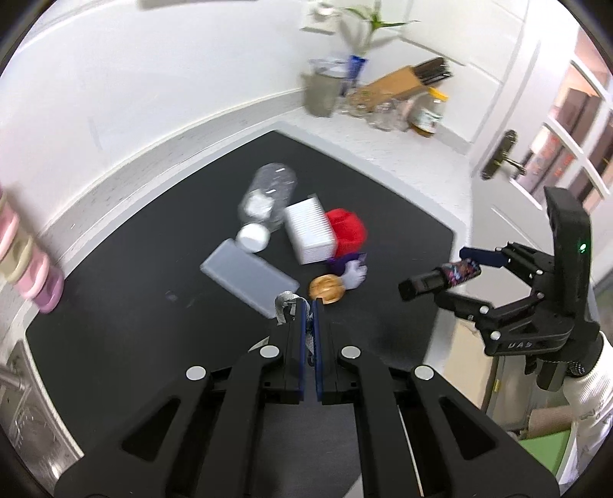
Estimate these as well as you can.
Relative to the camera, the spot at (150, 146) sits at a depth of 30.0 cm.
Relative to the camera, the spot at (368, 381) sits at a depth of 6.3 cm.
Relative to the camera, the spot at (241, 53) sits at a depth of 32.2 cm.
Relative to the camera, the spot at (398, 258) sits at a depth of 32.8 cm.
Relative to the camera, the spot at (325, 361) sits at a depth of 7.7 cm.
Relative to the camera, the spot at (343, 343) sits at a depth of 8.6 cm.
